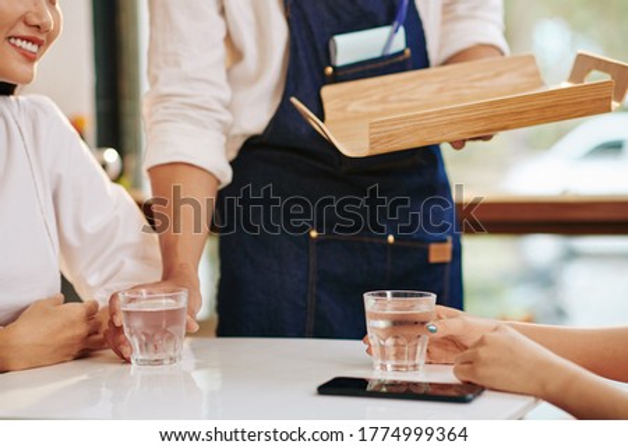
Q: Which one is physically bigger: the clear drinking glass at [398, 328], or the black smartphone at [401, 390]?
A: the black smartphone
Q: is the glass of water at [154, 324] over 0.1 metres wide
A: no
Q: Please estimate how far the glass of water at [154, 324] lies from the black smartphone at [401, 390]. Round it.
A: 0.3 metres
